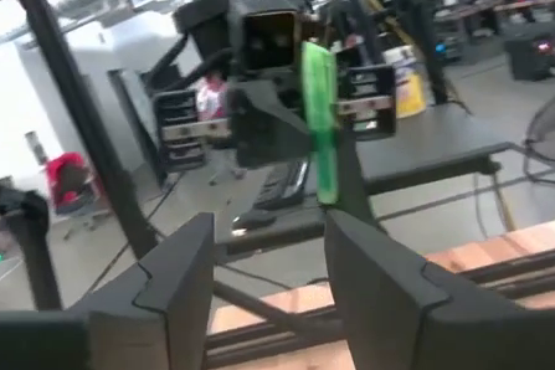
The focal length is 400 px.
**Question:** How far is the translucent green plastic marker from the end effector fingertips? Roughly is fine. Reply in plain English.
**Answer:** Measured from the fingertips, the translucent green plastic marker is 13 centimetres away.

